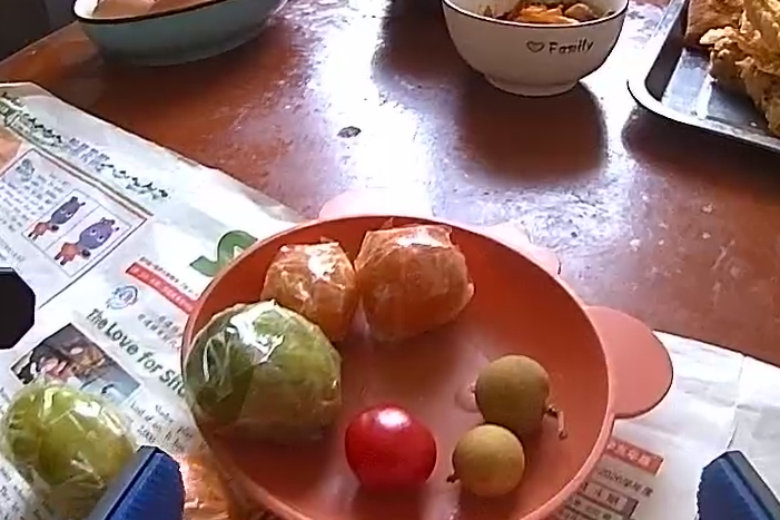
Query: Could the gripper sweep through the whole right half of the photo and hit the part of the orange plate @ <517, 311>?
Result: Yes
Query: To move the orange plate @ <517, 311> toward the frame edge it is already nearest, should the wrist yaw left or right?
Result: Left
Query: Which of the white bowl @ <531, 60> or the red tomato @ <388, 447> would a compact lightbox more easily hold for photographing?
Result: The red tomato
